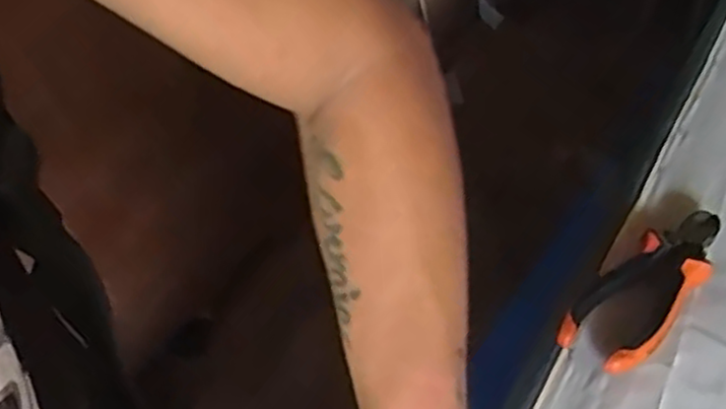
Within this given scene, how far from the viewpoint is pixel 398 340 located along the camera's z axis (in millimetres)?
304

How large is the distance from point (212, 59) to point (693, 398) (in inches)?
14.42

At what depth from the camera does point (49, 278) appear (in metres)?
0.313

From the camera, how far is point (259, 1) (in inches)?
10.52

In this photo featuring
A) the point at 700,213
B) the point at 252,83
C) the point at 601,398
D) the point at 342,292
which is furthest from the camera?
the point at 700,213

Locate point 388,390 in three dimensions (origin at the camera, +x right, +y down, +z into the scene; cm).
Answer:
(1.1, 7.8, 30.2)

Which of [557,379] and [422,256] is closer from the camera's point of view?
[422,256]

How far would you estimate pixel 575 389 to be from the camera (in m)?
0.474

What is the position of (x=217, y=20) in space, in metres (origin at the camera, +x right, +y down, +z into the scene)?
(-0.054, -0.068, 0.268)

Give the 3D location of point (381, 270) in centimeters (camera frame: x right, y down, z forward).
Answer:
(0.8, 2.9, 31.2)

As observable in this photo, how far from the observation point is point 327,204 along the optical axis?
329 mm

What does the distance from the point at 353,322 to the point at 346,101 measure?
0.097 meters

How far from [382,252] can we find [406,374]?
2.04 inches

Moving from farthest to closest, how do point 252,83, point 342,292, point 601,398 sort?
point 601,398, point 342,292, point 252,83

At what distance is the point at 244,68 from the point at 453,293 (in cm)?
12.9

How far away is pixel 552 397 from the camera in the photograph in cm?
47.0

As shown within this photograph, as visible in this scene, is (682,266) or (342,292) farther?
(682,266)

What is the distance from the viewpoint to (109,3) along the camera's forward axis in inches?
10.34

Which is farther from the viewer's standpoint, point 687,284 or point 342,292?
point 687,284

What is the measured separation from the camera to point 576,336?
1.585 ft

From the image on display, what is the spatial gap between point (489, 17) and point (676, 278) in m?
1.992

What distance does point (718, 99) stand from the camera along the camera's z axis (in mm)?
754

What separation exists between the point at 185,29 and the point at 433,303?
0.489ft
